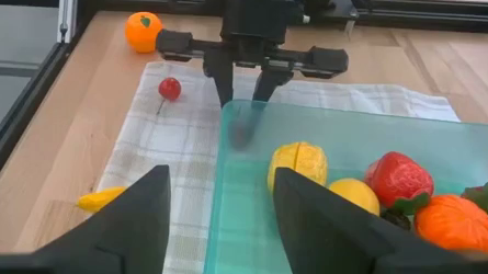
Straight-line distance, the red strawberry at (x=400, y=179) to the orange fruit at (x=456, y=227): 1.9in.
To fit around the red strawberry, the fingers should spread 1.6in.
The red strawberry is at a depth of 10.8in.
